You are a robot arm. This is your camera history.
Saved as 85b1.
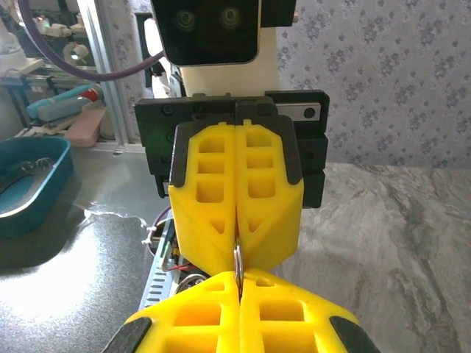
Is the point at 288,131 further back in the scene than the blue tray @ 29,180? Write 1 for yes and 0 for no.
0
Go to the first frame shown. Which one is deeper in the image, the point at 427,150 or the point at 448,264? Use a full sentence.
Seen from the camera, of the point at 448,264 and the point at 427,150 the further one is the point at 427,150.
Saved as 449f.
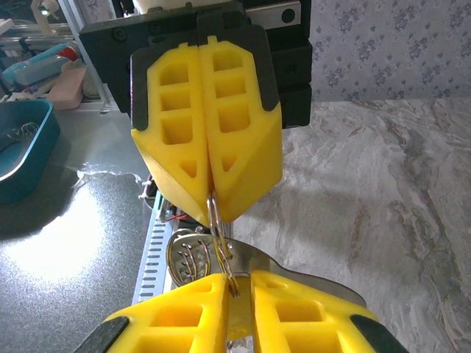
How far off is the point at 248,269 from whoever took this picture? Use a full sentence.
The point at 248,269 appears at a camera distance of 9.8 cm.
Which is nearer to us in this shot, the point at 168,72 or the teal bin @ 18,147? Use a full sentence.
Between the point at 168,72 and the teal bin @ 18,147, the lens is nearest to the point at 168,72.
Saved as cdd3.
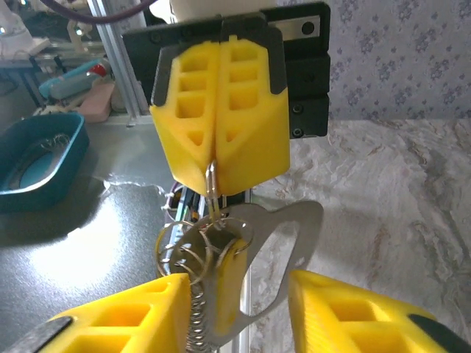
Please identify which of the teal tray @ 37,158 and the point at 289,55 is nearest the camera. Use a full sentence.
Of the teal tray @ 37,158 and the point at 289,55, nearest the camera position is the point at 289,55.
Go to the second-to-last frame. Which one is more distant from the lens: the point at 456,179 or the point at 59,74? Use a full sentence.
Of the point at 456,179 and the point at 59,74, the more remote from the camera is the point at 59,74.
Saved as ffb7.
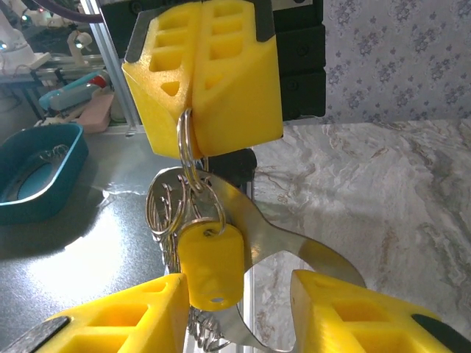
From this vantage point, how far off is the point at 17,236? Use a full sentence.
The point at 17,236 lies at roughly 49.7 cm from the camera.
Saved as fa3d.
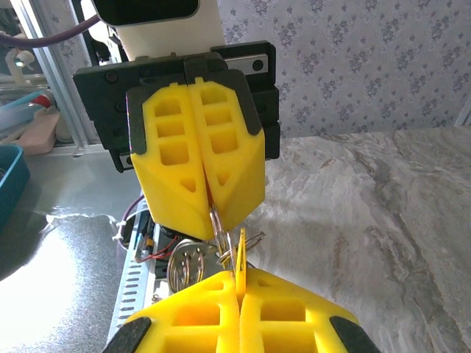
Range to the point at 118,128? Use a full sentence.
From where the picture was taken, the point at 118,128 is about 14.9 cm away.
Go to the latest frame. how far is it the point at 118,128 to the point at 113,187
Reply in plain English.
Straight-line distance, the point at 118,128 to the point at 113,187: 46.6 cm.
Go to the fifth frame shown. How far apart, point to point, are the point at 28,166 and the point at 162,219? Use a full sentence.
In the real scene, the point at 28,166 and the point at 162,219 are separated by 68.7 cm, point to point.
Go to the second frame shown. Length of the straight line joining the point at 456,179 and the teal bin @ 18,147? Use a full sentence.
The Euclidean distance from the point at 456,179 to the teal bin @ 18,147 measures 85.1 cm.
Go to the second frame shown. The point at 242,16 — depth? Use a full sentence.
The range from the camera to the point at 242,16 is 11.3 cm.
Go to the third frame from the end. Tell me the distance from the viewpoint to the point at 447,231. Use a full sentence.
The point at 447,231 appears at a camera distance of 45.1 cm.
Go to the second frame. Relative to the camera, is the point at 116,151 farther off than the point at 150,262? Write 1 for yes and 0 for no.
1
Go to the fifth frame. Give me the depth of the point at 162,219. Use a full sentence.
As far as I can tell, the point at 162,219 is 11.3 cm from the camera.
